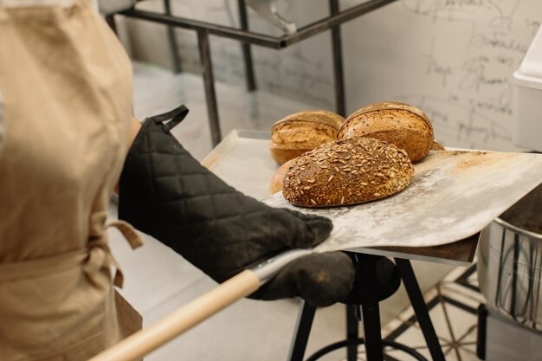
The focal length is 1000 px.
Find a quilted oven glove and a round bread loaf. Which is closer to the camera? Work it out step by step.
Quilted oven glove: at (222, 220), depth ≈ 135.2 cm
Round bread loaf: at (346, 172), depth ≈ 154.5 cm
Compare the depths: 135.2 < 154.5
Closer: quilted oven glove
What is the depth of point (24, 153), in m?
1.130
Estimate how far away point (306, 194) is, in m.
1.554
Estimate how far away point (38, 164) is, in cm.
113.9
